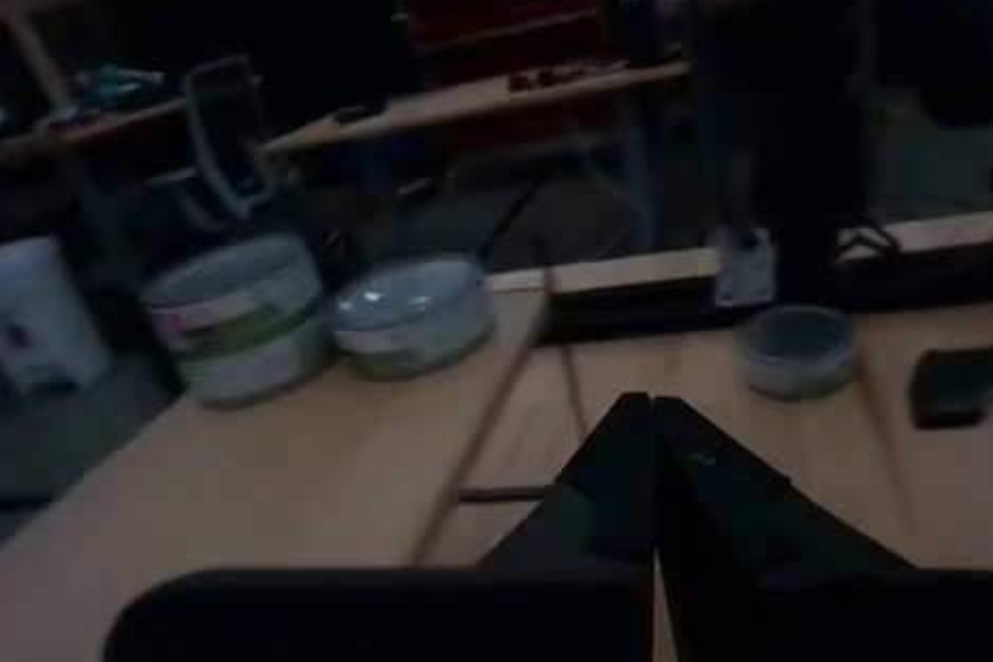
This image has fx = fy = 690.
Grasp planning: width of the single tin at x=797, y=349 (inches)? Reply in plain English.
Something like 3.2 in.
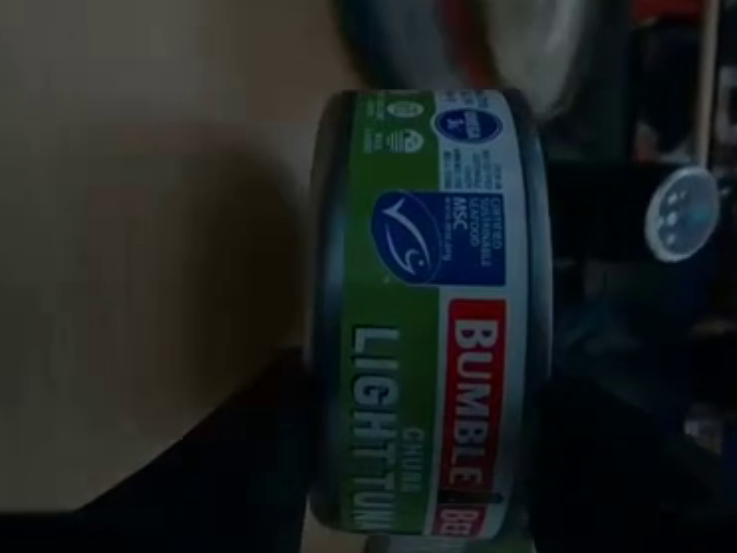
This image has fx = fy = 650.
Grasp planning: width of the green-labelled tin at x=430, y=313 (inches)? Reply in plain English.
Something like 1.1 in.
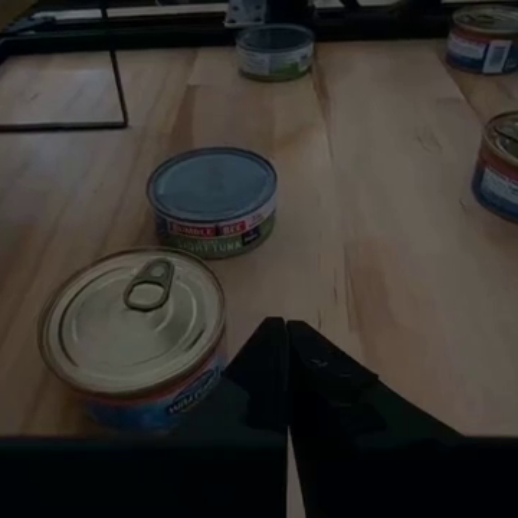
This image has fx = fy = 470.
Grasp planning: width of the blue-grey-topped tin at x=212, y=194 (inches)? Reply in plain English.
Something like 3.1 in.
